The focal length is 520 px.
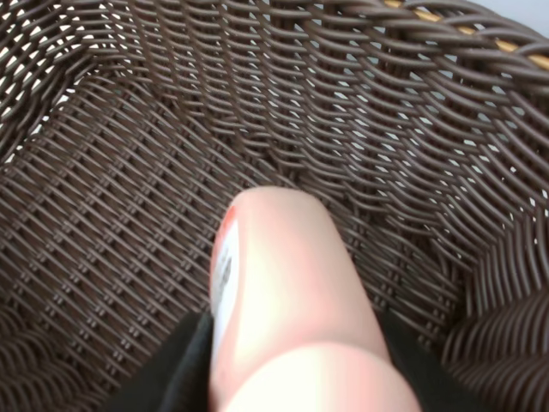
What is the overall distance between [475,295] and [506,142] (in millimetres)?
65

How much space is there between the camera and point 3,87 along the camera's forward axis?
0.26m

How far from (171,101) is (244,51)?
77 mm

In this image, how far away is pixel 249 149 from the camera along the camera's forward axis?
253 mm

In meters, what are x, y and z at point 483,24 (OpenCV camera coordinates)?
(0.058, -0.051, 0.148)

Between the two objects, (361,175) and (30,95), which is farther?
(30,95)

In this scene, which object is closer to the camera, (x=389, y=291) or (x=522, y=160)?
(x=522, y=160)

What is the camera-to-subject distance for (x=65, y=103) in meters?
0.28

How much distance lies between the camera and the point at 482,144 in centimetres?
16.9

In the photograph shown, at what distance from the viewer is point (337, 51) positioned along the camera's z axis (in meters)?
0.18

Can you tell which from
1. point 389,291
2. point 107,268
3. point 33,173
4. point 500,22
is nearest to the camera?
point 500,22

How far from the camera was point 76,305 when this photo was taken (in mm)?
238

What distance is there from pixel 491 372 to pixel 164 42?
19.0 centimetres

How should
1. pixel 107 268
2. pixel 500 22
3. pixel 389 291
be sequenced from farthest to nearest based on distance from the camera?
pixel 107 268
pixel 389 291
pixel 500 22

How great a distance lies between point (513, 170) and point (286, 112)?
0.09 m

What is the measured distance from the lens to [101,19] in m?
0.26

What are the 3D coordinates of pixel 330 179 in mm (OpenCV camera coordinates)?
(25, -12, 236)

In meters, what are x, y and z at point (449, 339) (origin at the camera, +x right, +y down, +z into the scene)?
(0.067, 0.051, 0.203)

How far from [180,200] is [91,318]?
66 millimetres

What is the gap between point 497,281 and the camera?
0.600 feet

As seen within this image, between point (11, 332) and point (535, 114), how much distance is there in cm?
21.3

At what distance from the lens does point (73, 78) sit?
0.28 meters

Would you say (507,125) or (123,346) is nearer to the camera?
(507,125)
